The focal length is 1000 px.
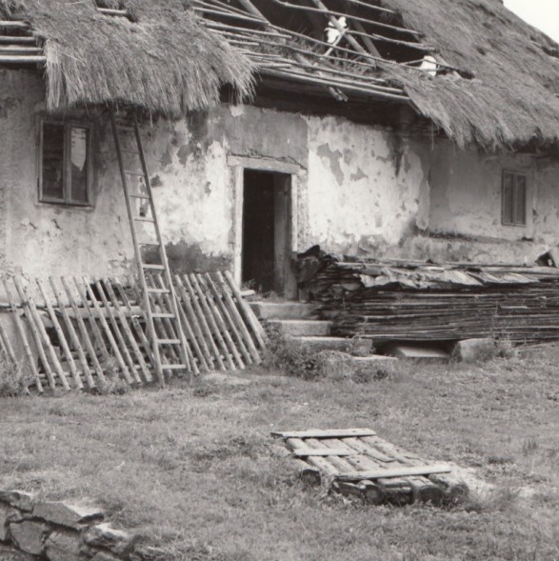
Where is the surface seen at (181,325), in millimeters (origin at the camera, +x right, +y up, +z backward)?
(-992, -451, -10104)

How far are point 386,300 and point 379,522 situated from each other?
20.1ft

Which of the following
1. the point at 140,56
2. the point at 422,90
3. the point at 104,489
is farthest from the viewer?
the point at 422,90

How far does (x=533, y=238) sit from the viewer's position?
15.1 metres

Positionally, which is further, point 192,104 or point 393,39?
point 393,39

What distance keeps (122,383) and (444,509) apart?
4.33m

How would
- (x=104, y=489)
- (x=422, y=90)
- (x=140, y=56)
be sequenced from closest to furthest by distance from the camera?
(x=104, y=489)
(x=140, y=56)
(x=422, y=90)

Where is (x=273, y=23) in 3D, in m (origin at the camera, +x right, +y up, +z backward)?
(-0.08, 3.61, -13.98)

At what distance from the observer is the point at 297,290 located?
12.2 m

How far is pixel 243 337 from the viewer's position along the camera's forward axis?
34.4ft

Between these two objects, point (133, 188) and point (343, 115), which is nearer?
point (133, 188)

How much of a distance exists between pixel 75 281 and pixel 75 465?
4.11 meters

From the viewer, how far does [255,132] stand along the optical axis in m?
11.9

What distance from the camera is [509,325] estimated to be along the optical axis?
12075 millimetres

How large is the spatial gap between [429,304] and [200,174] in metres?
2.97

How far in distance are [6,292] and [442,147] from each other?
6.80m

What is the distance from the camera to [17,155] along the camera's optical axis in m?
9.96

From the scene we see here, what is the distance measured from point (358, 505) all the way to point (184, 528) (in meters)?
1.08

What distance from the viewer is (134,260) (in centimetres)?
1081

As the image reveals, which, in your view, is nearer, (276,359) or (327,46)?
(276,359)

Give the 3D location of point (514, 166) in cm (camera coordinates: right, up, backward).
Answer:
(342, 167, -1479)

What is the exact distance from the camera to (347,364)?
9.95m

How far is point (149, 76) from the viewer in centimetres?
961
